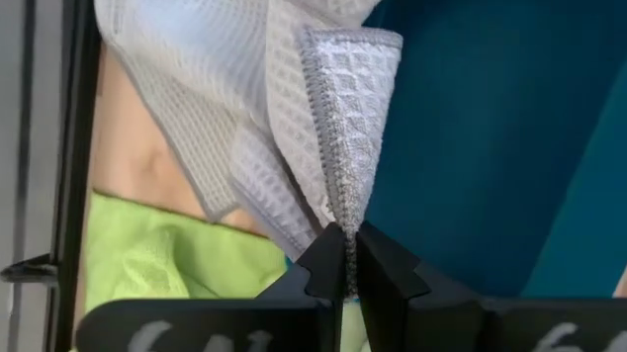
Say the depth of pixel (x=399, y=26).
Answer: In camera coordinates, pixel (x=399, y=26) has a depth of 246 millimeters.
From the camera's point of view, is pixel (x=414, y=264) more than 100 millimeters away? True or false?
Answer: false
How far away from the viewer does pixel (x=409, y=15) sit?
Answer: Pixel (x=409, y=15) sits 243 millimeters from the camera.
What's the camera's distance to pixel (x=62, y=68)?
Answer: In this image, the depth of pixel (x=62, y=68) is roughly 321 millimeters.
